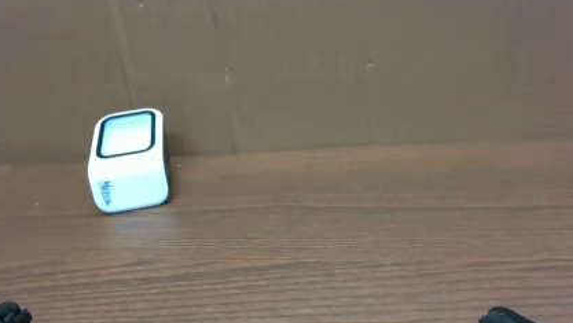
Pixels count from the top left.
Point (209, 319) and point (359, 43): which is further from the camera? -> Point (359, 43).
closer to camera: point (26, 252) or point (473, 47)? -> Point (26, 252).
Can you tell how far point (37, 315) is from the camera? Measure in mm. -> 376 millimetres.
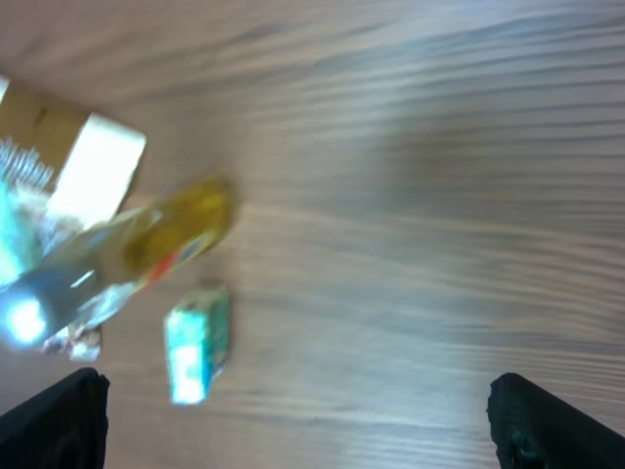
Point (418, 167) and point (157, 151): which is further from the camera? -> Point (157, 151).
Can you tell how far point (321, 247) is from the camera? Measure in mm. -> 316 millimetres.
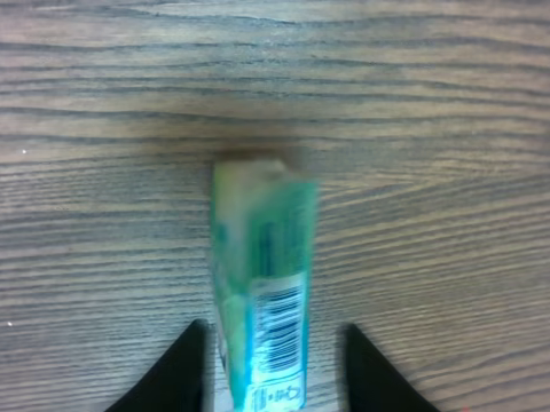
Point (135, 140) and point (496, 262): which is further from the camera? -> Point (496, 262).
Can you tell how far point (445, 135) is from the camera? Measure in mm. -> 155 millimetres.
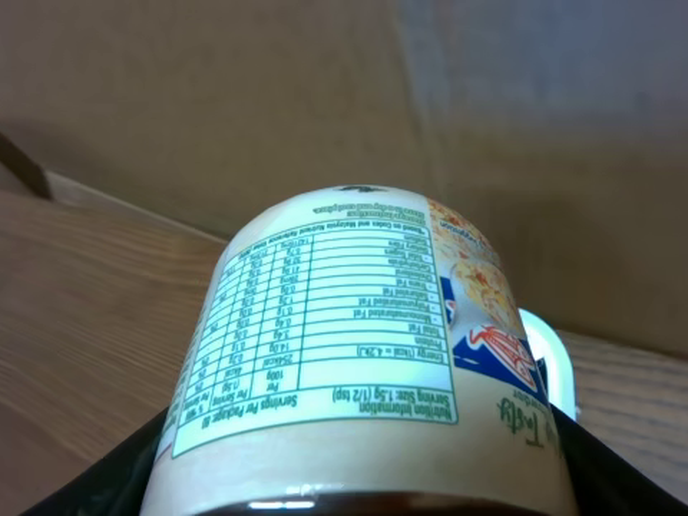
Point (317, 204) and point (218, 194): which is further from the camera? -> Point (218, 194).
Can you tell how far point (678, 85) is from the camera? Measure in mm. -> 121 millimetres.
